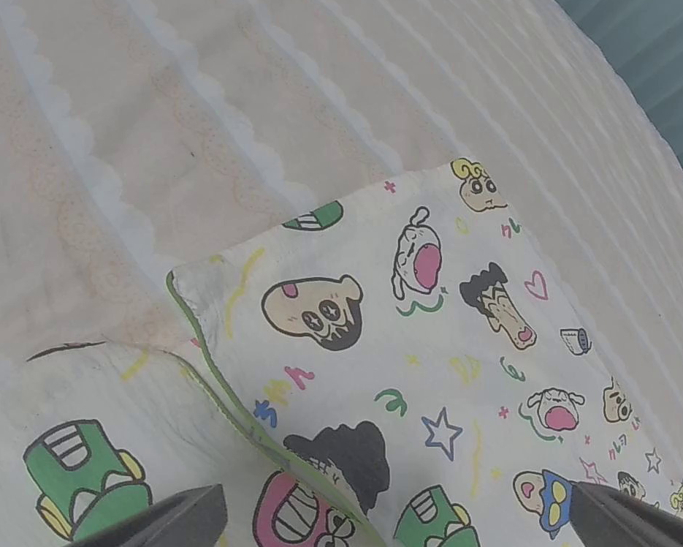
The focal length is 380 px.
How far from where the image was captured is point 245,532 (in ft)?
0.41

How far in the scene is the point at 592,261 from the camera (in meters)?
0.32

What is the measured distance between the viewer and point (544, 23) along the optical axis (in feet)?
2.00

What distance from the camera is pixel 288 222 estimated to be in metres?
0.19

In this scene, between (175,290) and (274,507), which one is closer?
(274,507)

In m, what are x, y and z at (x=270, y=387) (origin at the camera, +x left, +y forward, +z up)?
(0.031, 0.157, -0.047)

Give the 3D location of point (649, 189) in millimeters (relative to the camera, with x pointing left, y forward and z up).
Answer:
(-530, 530, 160)

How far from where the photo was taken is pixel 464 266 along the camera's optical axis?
0.23 m

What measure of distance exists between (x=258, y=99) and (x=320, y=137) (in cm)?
4.3

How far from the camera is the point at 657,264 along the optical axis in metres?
0.42

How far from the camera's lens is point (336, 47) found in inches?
10.73

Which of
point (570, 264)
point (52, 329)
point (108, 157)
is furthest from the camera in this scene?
point (570, 264)

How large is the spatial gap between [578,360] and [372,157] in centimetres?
21.3

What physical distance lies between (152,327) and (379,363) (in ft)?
0.34

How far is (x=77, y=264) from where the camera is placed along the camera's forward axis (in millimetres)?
144

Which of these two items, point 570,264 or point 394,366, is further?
point 570,264

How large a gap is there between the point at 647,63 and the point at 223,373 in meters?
1.51

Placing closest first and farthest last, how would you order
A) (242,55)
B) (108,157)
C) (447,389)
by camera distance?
(108,157) < (447,389) < (242,55)

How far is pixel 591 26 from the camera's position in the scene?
999 mm

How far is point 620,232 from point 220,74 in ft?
1.46

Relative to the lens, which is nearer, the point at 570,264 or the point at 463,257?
the point at 463,257

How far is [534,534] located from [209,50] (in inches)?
13.93

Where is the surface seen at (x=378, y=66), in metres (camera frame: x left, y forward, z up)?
(-0.026, 0.286, 0.166)
